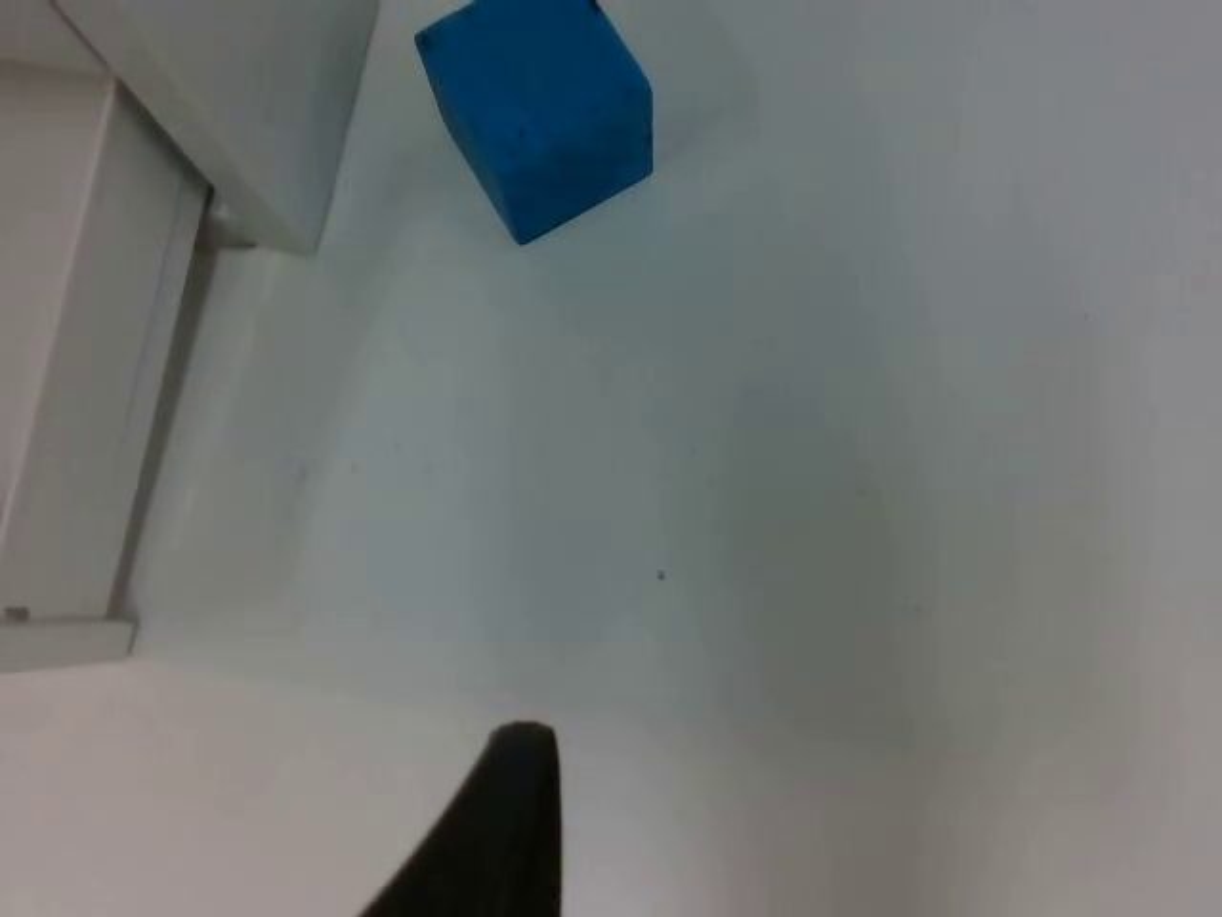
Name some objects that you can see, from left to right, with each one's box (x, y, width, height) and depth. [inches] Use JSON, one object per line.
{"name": "white drawer box", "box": [0, 63, 206, 608], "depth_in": 11.4}
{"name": "blue cube", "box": [416, 0, 237, 245], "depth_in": 12.6}

